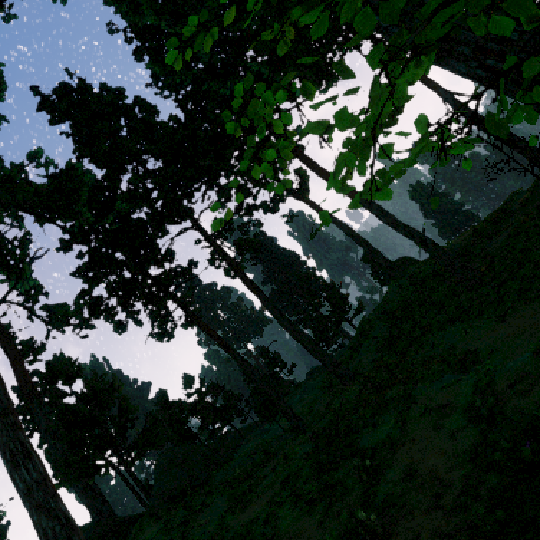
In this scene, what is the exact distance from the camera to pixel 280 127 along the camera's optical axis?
2.22m

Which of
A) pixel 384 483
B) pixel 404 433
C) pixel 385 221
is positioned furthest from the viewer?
pixel 385 221

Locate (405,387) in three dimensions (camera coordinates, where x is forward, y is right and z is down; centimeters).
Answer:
(1995, 546, 466)

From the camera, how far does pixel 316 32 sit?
1881 mm

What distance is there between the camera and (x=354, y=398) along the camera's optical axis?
24121 mm

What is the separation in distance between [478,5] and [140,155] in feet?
101

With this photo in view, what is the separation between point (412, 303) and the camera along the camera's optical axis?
2990cm

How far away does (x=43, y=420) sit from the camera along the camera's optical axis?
39.1 metres

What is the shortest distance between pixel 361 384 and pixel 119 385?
18831 millimetres

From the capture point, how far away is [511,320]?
63.6 ft

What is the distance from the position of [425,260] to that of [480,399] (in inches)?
971

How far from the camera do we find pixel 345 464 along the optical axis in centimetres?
1640

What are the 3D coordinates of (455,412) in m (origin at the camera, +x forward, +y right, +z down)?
(13.73, 5.10, 3.88)

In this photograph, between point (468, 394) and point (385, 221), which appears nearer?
point (468, 394)

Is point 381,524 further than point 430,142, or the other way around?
point 381,524

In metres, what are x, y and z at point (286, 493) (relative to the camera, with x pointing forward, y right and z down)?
(17.26, 0.49, 7.81)

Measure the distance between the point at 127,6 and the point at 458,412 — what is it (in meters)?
14.5

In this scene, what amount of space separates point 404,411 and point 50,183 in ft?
44.0

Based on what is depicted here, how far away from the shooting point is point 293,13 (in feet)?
6.93

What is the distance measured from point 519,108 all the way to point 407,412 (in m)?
15.1

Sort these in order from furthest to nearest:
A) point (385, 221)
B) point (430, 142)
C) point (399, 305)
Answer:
point (399, 305) → point (385, 221) → point (430, 142)

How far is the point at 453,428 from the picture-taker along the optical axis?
13.0 metres

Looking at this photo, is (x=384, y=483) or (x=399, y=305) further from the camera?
(x=399, y=305)
